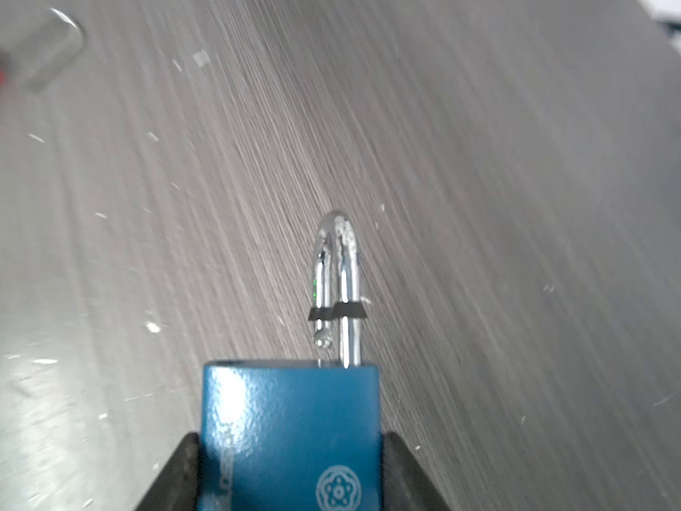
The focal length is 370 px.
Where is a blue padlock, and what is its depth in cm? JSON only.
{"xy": [290, 495], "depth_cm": 8.1}
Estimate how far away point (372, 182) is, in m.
0.245
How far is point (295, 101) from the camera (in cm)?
25.9
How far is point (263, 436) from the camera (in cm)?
8.4
